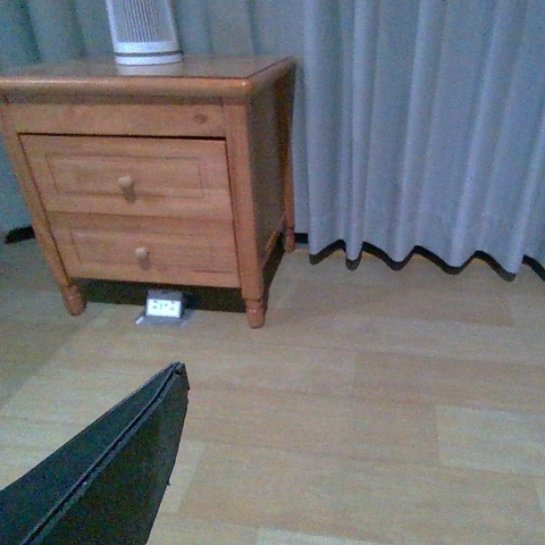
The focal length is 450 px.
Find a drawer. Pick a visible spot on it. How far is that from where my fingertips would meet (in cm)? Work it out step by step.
Where the fingertips would meet: pixel (367, 379), depth ≈ 10.0 cm
Drawer: pixel (95, 175), depth ≈ 81.1 cm
Forward = object depth - fingertip depth = 81.1 - 10.0 = 71.1 cm
Right of the fingertips ≈ -43.4 cm
Down from the fingertips ≈ -20.8 cm
Total distance = √(forward² + right² + down²) = √(71.1² + (-43.4)² + (-20.8)²) = 85.9 cm
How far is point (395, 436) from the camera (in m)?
0.746
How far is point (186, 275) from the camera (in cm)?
89.2
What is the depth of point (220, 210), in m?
0.817
